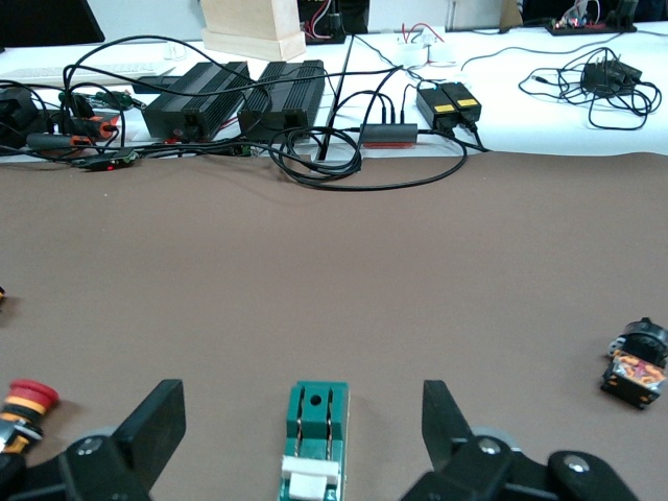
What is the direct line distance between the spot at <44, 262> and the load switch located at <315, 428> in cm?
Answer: The distance is about 43.3 cm.
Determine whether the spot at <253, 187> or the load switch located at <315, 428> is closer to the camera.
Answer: That's the load switch located at <315, 428>.
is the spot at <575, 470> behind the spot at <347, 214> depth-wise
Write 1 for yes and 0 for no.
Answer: 0
